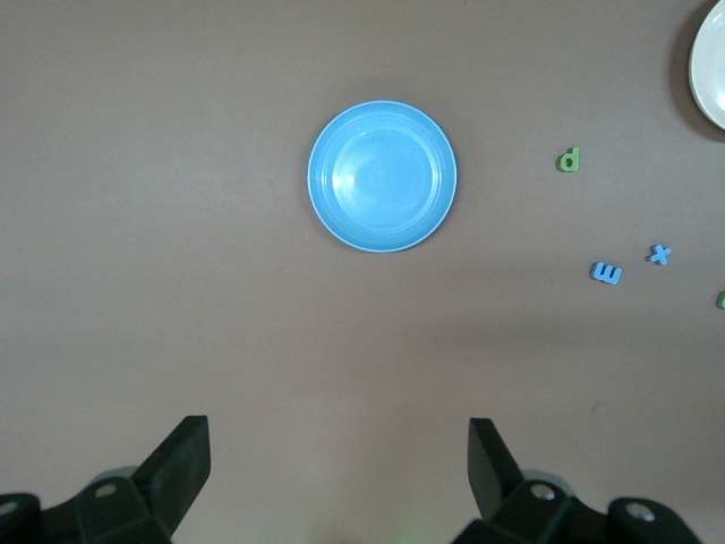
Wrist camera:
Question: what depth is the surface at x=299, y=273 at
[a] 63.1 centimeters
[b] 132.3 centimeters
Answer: a

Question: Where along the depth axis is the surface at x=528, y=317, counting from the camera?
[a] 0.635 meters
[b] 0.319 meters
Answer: a

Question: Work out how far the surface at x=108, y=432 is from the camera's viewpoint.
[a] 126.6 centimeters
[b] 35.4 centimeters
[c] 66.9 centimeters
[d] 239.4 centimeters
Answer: c

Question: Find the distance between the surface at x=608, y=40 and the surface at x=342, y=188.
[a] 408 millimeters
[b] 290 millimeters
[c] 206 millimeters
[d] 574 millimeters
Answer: a

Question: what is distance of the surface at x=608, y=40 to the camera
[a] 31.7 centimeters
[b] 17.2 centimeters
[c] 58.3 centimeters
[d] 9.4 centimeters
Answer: c

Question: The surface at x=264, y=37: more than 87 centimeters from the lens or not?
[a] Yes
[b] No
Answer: b

